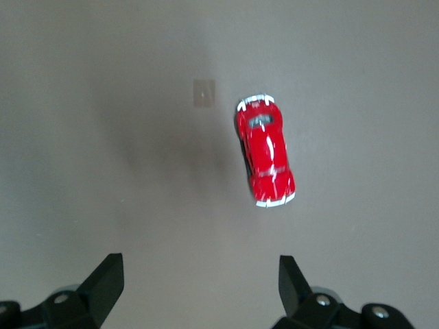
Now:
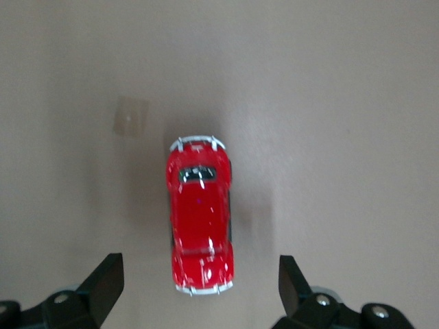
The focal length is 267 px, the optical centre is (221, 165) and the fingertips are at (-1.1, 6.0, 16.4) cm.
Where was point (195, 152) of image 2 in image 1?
[255, 108]
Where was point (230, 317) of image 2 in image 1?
[295, 220]
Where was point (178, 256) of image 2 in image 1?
[256, 179]
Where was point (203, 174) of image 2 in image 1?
[262, 122]
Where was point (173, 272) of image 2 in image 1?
[254, 193]
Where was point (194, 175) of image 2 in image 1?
[256, 124]
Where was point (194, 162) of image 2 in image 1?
[255, 115]
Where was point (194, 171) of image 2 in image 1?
[256, 121]
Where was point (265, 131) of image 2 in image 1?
[300, 83]
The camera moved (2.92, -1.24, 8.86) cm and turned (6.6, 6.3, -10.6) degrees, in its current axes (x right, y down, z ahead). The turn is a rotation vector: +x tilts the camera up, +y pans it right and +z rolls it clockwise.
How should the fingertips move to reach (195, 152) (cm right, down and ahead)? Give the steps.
In image 1: (255, 108)
Lens distortion: small
Without the rotation = (255, 108) rotated by (-6.6, -6.3, 10.6) degrees = (232, 144)
Shift in x = 232 - 195 = 37 px
Pixels from centre = 232 - 221 = 11 px
Depth = (focal length · move right - pixels from centre · move ahead) / shift = (267 · 2.92 - 11 · 8.86) / 37 = (779.64 - 97.46) / 37 = 682.18 / 37 = 18.4 cm
Right of the camera = (x - centre x) · depth / focal length = (195 - 221) · 18.4 / 267 = -1.8 cm
Down from the camera = (y - centre y) · depth / focal length = (152 - 165) · 18.4 / 267 = -0.9 cm
Offset = (right, down, depth) - fingertips = (-1.8, -0.9, 18.4) - (-1.1, 6.0, 16.4) = (-0.7, -6.9, 2.0) cm
Between the fingers? no
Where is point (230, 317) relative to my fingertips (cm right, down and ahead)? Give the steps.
In image 1: (295, 220)
Lens distortion: small
Without the rotation = (295, 220) rotated by (-6.6, -6.3, 10.6) degrees = (252, 262)
Shift in y = 262 - 317 = -55 px
Pixels from centre = 262 - 165 = 97 px
Depth = (focal length · move down - pixels from centre · move ahead) / shift = (267 · (-1.24) - 97 · 8.86) / (-55) = (-331.08 - 859.42) / (-55) = -1190.5 / (-55) = 21.6 cm
Right of the camera ≈ 0.7 cm
Down from the camera ≈ 12.5 cm
Offset = (right, down, depth) - fingertips = (0.7, 12.5, 21.6) - (-1.1, 6.0, 16.4) = (1.8, 6.5, 5.2) cm
Between the fingers? no
